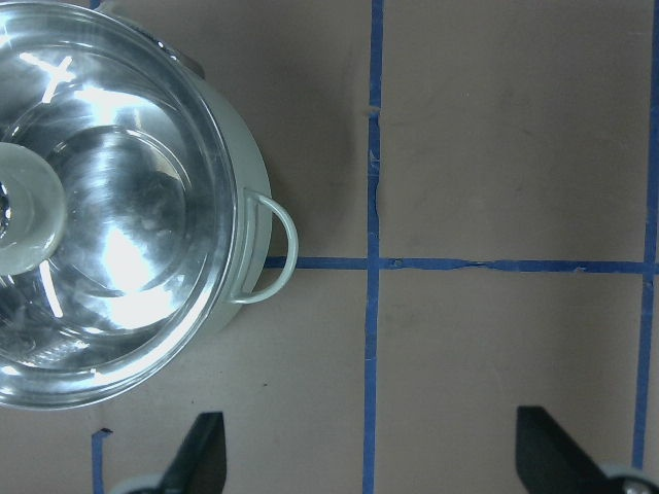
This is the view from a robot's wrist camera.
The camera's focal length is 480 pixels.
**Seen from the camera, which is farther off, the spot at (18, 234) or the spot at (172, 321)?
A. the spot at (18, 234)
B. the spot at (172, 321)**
B. the spot at (172, 321)

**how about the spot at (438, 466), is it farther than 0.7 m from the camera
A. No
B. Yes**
A. No

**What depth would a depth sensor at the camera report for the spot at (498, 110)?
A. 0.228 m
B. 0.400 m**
B. 0.400 m

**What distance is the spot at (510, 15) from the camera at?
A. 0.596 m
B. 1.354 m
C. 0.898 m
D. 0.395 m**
D. 0.395 m

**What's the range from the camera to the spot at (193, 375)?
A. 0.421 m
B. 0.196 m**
A. 0.421 m

